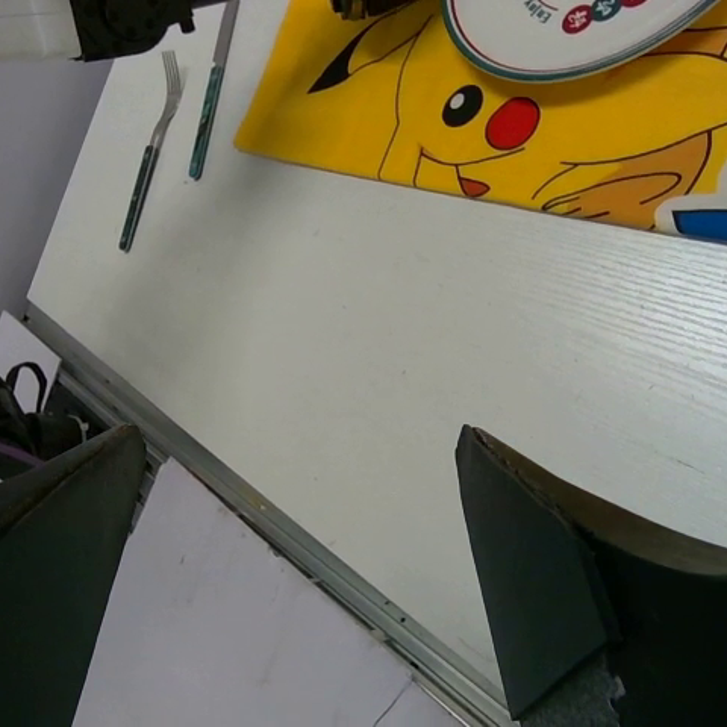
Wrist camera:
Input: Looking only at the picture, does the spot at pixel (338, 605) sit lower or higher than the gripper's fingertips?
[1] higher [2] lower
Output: [2]
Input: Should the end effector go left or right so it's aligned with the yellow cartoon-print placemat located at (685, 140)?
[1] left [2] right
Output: [2]
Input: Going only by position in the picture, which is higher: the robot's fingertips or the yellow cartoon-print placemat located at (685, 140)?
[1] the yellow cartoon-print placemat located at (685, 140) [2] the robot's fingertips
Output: [1]
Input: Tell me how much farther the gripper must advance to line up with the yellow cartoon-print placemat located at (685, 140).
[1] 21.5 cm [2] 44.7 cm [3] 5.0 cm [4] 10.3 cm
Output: [1]
